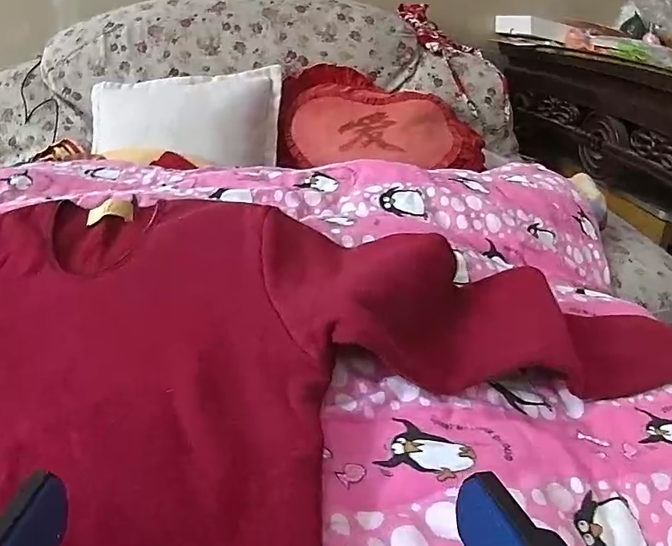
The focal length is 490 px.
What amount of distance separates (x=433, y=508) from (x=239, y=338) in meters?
0.16

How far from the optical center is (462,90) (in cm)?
111.2

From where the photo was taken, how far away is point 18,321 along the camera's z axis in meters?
0.32

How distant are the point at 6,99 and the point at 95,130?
291mm

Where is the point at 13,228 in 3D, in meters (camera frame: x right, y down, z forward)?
(-0.304, -0.052, 0.400)

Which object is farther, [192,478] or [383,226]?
[383,226]

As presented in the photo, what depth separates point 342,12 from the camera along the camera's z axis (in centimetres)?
106.3

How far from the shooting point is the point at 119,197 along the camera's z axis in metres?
0.46

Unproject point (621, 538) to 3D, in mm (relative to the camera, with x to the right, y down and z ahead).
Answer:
(163, 134, 209)

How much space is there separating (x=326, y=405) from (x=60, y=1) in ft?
4.83

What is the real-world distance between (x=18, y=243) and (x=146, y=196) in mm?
138

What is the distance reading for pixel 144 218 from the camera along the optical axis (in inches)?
17.01

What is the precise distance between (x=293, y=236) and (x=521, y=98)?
1.22m

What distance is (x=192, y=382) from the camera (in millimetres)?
284

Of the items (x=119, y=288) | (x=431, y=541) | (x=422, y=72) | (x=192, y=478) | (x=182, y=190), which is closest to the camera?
(x=431, y=541)

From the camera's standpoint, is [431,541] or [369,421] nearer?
[431,541]

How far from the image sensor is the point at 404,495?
9.14 inches

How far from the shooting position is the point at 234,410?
0.888ft

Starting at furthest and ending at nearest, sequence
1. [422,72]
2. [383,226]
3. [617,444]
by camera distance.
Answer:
[422,72] → [383,226] → [617,444]

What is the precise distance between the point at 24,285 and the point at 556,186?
2.236 ft

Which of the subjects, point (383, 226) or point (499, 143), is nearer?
point (383, 226)

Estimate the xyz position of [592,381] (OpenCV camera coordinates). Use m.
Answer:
(0.190, 0.071, 0.322)

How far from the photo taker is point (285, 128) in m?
1.02
